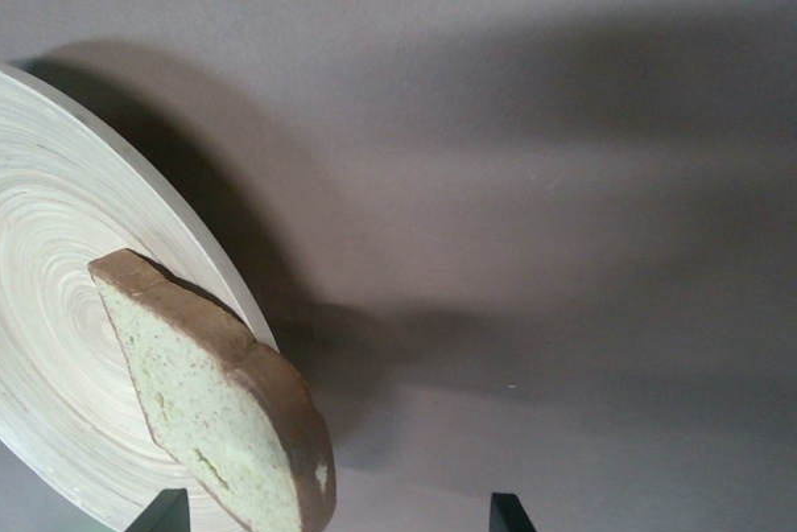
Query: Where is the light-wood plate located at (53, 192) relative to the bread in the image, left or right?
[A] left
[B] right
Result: [A] left
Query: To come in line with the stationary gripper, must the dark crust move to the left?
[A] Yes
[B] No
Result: [B] No
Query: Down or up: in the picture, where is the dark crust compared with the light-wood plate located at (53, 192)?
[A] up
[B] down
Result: [B] down
